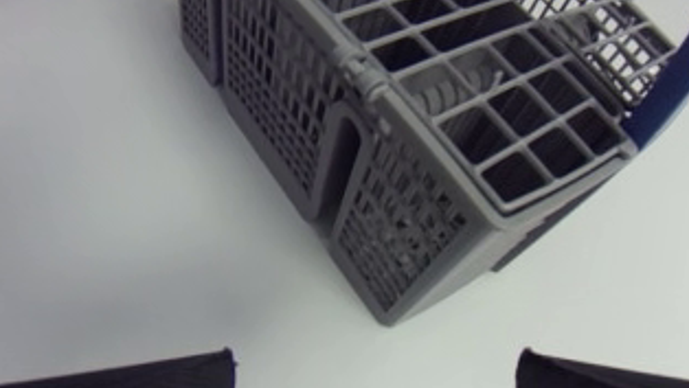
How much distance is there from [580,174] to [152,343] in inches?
7.13

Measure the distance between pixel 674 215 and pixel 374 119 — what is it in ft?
0.858

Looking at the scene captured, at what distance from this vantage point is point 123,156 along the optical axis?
9.54 inches

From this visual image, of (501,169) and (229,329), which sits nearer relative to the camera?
(501,169)

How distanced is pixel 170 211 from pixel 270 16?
10.9 cm

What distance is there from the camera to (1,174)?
225 millimetres

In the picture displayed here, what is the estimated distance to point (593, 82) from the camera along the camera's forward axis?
0.150m

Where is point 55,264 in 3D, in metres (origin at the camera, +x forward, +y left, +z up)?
(0.209, 0.139, -0.031)

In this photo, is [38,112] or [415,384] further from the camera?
[38,112]

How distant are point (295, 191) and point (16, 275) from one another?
5.72 inches

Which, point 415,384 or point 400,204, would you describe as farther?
point 415,384

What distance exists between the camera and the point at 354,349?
214 mm

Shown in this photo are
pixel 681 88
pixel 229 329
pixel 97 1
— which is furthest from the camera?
pixel 97 1

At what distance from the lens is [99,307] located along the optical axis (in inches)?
8.01

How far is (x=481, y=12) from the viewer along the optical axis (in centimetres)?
15.9

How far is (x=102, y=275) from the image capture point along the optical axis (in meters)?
0.211

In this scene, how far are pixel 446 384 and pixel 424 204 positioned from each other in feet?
0.360

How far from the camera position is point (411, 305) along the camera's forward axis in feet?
0.615

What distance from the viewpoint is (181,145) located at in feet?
0.823

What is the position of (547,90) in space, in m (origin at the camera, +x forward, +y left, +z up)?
(0.152, -0.066, 0.035)

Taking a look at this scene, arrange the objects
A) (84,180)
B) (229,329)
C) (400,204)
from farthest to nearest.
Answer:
(84,180)
(229,329)
(400,204)

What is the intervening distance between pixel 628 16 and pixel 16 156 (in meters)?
0.313

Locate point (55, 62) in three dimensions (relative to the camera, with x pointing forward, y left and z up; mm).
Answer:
(265, 179, 84)
